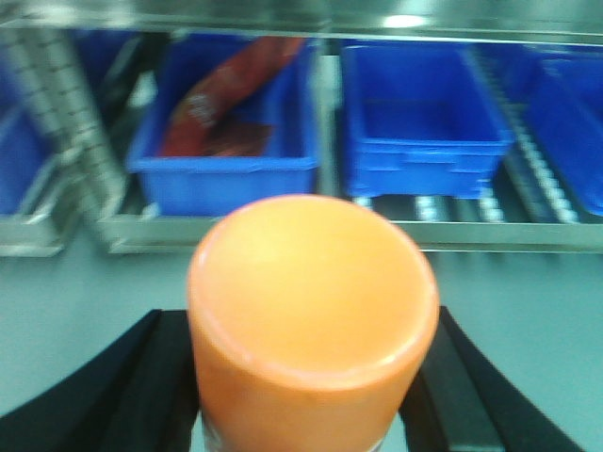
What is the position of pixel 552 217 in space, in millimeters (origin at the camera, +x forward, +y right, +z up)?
(1130, 637, -33)

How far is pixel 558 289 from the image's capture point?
1126mm

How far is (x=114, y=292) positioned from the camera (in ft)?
3.760

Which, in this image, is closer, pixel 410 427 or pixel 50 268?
pixel 410 427

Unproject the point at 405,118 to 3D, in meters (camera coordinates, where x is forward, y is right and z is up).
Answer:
(1.281, 0.323, 0.236)

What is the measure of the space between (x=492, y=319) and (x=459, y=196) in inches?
12.12

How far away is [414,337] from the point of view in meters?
0.080

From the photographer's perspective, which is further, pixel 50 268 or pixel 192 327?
pixel 50 268

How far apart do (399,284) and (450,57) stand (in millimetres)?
1273

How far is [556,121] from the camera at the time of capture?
129.1 centimetres

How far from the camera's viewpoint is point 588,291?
1.127 m

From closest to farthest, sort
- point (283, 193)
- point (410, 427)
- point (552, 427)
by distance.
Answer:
1. point (552, 427)
2. point (410, 427)
3. point (283, 193)

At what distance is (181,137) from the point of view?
1.197 m

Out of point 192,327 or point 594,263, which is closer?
point 192,327

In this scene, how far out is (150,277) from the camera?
1.152 m

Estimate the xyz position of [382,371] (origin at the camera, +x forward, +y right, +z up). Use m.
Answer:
(0.077, 0.016, -0.027)

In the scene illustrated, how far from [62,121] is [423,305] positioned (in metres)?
1.076

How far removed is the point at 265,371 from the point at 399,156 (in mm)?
986

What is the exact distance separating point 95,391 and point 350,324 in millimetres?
44

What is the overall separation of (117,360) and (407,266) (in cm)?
5.8

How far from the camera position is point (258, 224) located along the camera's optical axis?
96 millimetres

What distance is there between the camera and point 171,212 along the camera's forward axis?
103.4 centimetres

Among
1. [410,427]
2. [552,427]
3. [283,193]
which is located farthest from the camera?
[283,193]
